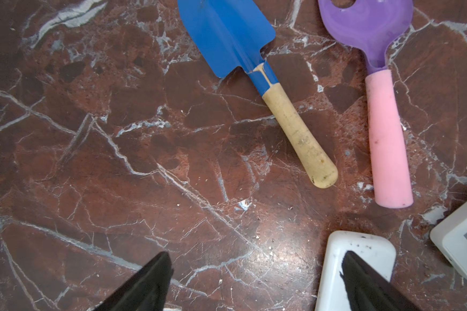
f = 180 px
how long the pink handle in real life 10.0 centimetres end to end.
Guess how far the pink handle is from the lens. Maybe 14.2 centimetres.
